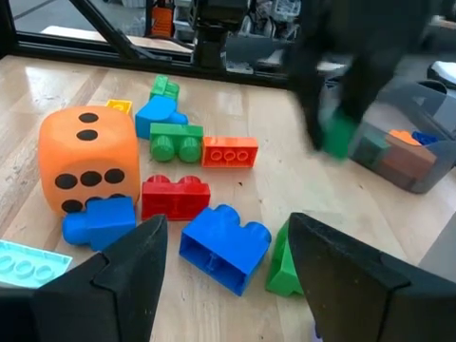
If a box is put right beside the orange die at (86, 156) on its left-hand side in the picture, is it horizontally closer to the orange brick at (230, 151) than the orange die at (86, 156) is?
no
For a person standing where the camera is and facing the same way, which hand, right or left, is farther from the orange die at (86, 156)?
right
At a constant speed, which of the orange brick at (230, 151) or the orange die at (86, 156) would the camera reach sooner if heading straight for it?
the orange die
